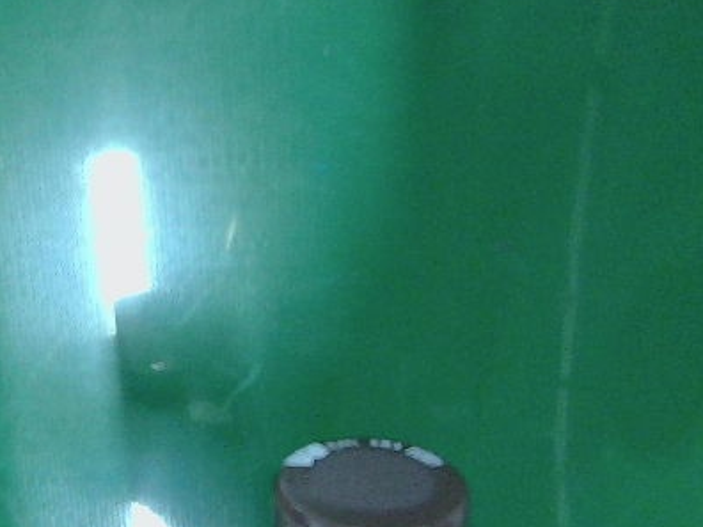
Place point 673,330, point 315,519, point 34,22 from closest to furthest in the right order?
1. point 315,519
2. point 34,22
3. point 673,330

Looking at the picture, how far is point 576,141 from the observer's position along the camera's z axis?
0.154 meters

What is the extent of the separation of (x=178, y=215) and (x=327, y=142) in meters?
0.030

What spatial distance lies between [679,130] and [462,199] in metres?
0.040

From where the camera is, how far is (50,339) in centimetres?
15.4

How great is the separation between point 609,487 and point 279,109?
0.100 m

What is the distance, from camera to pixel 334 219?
0.504 feet

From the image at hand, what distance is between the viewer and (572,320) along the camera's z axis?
16.1 centimetres

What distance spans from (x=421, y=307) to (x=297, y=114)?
1.70 inches

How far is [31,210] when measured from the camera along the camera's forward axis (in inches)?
5.85

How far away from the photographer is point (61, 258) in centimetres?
15.1

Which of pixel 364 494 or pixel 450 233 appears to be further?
pixel 450 233

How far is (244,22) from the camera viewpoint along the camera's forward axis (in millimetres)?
145

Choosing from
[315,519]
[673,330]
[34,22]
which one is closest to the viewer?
[315,519]

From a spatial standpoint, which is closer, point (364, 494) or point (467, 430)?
point (364, 494)

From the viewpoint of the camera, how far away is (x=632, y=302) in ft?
0.529

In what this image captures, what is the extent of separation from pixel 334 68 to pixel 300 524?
0.258 feet

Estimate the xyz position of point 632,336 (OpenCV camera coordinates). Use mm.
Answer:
(54, 14, 163)

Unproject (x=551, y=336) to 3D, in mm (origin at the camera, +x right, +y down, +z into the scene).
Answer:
(38, 14, 162)

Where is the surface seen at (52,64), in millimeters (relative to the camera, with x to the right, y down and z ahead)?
(-53, -35, 143)

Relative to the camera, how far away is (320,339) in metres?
0.158

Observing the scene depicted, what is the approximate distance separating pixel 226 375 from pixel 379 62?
0.213 feet
